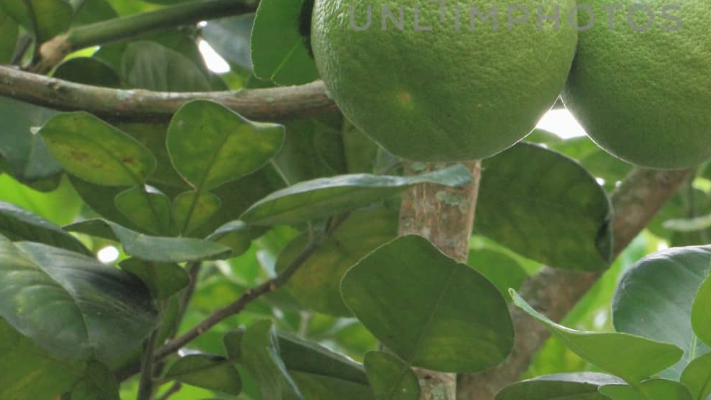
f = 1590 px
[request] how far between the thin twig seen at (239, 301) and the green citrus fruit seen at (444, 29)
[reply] 32.1 cm
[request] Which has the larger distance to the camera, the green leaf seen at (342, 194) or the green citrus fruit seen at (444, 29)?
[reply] the green leaf
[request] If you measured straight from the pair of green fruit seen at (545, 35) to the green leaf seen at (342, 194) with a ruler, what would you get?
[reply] 16.8 cm
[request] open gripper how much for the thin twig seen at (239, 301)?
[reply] 0.6 cm
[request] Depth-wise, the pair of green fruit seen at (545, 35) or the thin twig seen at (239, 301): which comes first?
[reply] the pair of green fruit
